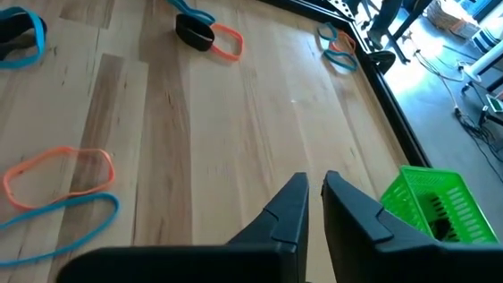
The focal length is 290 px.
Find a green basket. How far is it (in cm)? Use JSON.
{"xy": [427, 196], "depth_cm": 38.8}
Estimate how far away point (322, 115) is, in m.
0.408
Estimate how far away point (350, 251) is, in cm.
7.1
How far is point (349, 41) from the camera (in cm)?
57.9
